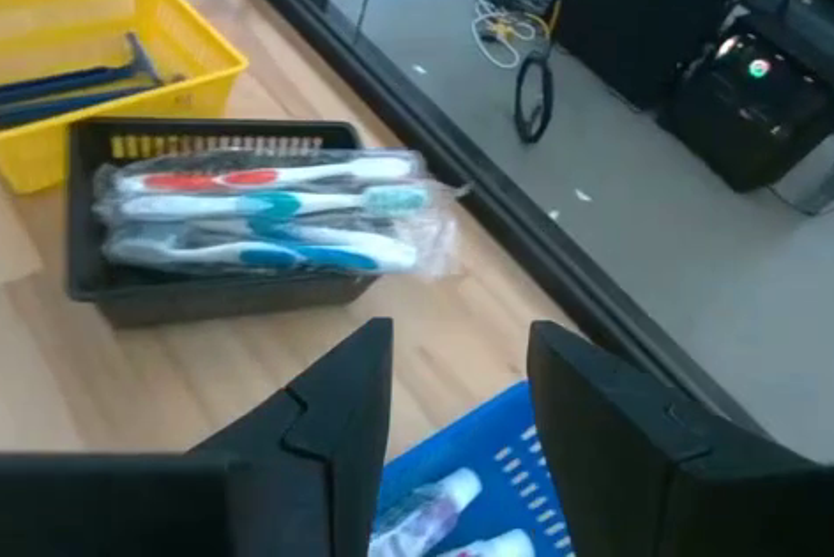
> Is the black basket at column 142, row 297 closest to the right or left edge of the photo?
left
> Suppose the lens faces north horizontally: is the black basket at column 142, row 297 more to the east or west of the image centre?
west
